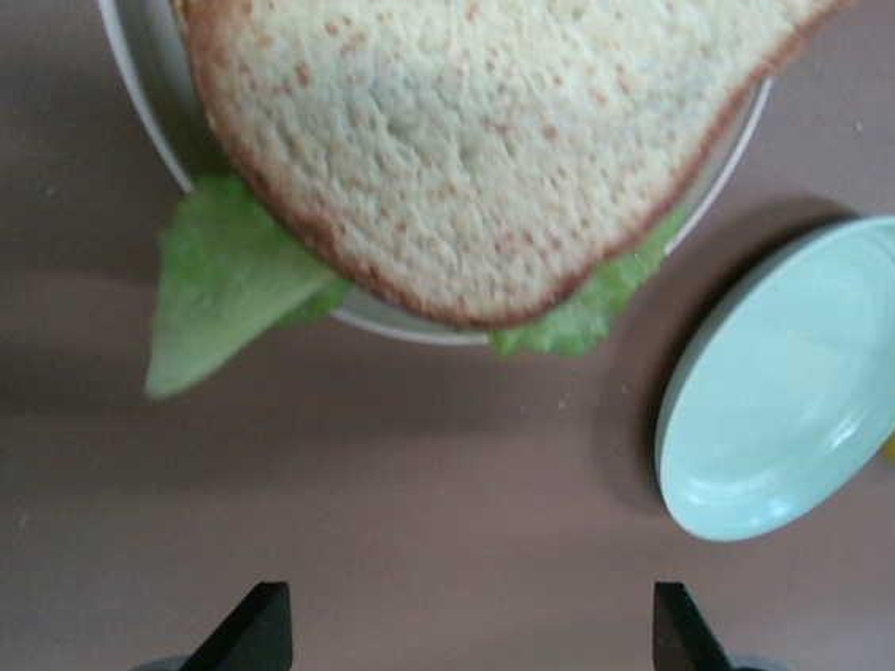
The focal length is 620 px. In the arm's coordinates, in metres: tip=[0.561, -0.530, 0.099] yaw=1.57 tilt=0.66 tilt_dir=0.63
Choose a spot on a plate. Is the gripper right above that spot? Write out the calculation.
Plate: at (137, 54)
Going straight down, the gripper lands at: (374, 387)
Error right in the picture ≈ -0.044 m
Error up in the picture ≈ 0.124 m
Picture right, in the arm's axes = (cos(yaw), sin(yaw)) = (cos(1.57), sin(1.57)) = (0.001, 1.000)
Picture up, in the arm's axes = (-sin(yaw), cos(yaw)) = (-1.000, 0.001)
Move = error right * picture right + error up * picture up = -0.044 * (0.001, 1.000) + 0.124 * (-1.000, 0.001) = (-0.124, -0.044) m
New position = tip + move = (0.561, -0.530) + (-0.124, -0.044) = (0.437, -0.574) m
Distance to move = sqrt((-0.124)^2 + (-0.044)^2) = 0.132 m
Lined up (within 0.02 m)? 0.132 >= 0.02, so no
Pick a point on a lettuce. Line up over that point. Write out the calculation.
Lettuce: at (215, 284)
Going straight down, the gripper lands at: (374, 387)
Error right in the picture ≈ -0.040 m
Error up in the picture ≈ 0.083 m
Picture right, in the arm's axes = (cos(yaw), sin(yaw)) = (cos(1.57), sin(1.57)) = (0.001, 1.000)
Picture up, in the arm's axes = (-sin(yaw), cos(yaw)) = (-1.000, 0.001)
Move = error right * picture right + error up * picture up = -0.040 * (0.001, 1.000) + 0.083 * (-1.000, 0.001) = (-0.083, -0.040) m
New position = tip + move = (0.561, -0.530) + (-0.083, -0.040) = (0.478, -0.570) m
Distance to move = sqrt((-0.083)^2 + (-0.040)^2) = 0.092 m
Lined up before moving (within 0.02 m)? 0.092 >= 0.02, so no
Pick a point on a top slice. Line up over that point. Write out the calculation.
Top slice: at (476, 118)
Going straight down, the gripper lands at: (374, 387)
Error right in the picture ≈ 0.020 m
Error up in the picture ≈ 0.113 m
Picture right, in the arm's axes = (cos(yaw), sin(yaw)) = (cos(1.57), sin(1.57)) = (0.001, 1.000)
Picture up, in the arm's axes = (-sin(yaw), cos(yaw)) = (-1.000, 0.001)
Move = error right * picture right + error up * picture up = 0.020 * (0.001, 1.000) + 0.113 * (-1.000, 0.001) = (-0.113, 0.020) m
New position = tip + move = (0.561, -0.530) + (-0.113, 0.020) = (0.448, -0.510) m
Distance to move = sqrt((-0.113)^2 + 0.020^2) = 0.115 m
Lined up before moving (within 0.02 m)? 0.115 >= 0.02, so no
